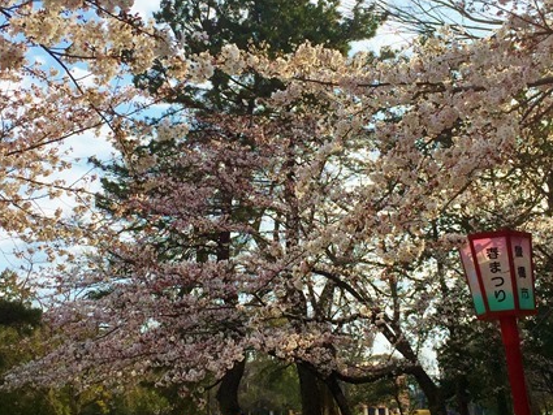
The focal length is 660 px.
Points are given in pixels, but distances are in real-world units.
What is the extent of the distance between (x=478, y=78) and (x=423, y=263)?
28.5ft

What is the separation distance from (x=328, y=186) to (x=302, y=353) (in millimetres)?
2759

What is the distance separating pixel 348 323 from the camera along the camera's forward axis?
37.6 ft

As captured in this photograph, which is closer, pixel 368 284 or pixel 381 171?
pixel 381 171

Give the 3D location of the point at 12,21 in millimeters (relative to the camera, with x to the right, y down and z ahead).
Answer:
(-1539, -1084, 3802)

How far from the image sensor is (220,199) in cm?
1287

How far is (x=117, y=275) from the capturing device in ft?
43.2

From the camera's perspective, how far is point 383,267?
969cm

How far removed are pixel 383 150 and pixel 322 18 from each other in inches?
347

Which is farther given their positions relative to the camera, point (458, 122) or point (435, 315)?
point (435, 315)

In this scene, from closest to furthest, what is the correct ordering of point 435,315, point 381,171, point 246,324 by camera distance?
point 381,171, point 246,324, point 435,315

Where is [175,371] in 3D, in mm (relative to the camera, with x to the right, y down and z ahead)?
(-1734, 2790, 11530)

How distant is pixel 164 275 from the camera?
1177 centimetres

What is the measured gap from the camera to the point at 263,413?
65820mm

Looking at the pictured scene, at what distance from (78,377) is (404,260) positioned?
7.86 m

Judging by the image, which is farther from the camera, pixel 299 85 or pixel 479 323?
pixel 479 323

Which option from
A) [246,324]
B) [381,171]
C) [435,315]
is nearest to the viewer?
[381,171]

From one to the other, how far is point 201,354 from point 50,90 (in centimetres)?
603

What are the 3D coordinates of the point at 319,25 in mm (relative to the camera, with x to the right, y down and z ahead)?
(944, -4005, 14373)

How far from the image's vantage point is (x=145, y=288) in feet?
38.8

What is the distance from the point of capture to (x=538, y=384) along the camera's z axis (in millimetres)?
24431

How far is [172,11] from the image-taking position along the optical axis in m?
15.3

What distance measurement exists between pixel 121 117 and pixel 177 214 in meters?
7.48
